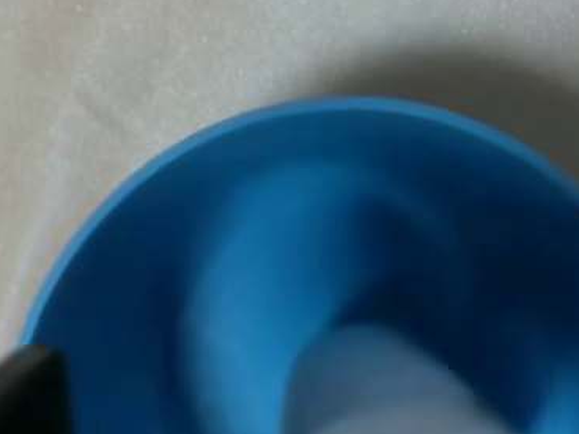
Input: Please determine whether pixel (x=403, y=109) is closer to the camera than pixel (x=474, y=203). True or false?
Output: true
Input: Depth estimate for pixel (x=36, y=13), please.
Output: It's roughly 0.212 m from the lens.
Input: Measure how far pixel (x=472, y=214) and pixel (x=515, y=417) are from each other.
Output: About 0.045 m, straight-line.
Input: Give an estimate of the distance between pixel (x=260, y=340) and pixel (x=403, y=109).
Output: It comes to 0.072 m.
